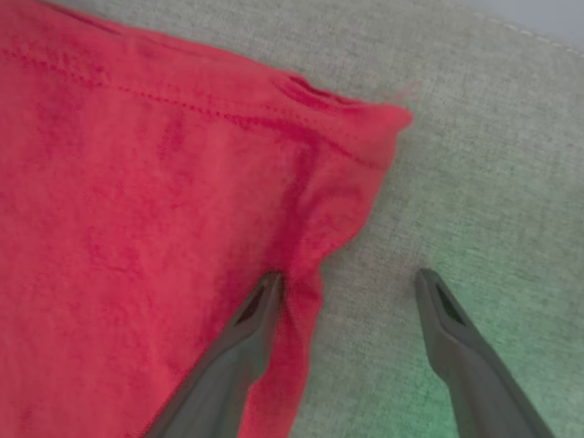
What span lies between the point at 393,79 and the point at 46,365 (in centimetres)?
15.4

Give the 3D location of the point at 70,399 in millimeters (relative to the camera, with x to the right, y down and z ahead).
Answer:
(-71, 58, 114)

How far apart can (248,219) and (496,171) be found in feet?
0.291

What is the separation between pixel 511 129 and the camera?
0.359ft

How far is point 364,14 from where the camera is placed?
122mm

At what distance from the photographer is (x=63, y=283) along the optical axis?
0.392 feet

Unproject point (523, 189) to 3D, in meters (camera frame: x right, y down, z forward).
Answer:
(0.082, -0.011, 0.107)

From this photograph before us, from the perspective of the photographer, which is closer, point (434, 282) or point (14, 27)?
point (434, 282)

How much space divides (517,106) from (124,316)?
0.155 meters

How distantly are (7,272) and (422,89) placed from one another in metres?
0.157

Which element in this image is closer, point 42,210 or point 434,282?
point 434,282

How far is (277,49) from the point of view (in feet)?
0.408

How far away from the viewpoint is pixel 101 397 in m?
0.113

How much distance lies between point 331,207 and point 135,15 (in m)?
0.101

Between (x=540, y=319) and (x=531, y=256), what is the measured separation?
0.87 inches

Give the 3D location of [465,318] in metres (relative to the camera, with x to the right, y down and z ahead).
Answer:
(0.043, 0.025, 0.077)

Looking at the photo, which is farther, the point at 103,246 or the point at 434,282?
the point at 103,246

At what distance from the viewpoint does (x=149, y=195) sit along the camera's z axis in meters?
0.119

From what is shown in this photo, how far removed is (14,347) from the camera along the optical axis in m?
0.119

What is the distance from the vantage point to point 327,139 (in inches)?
4.09

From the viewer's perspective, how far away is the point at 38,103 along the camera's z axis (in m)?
0.123
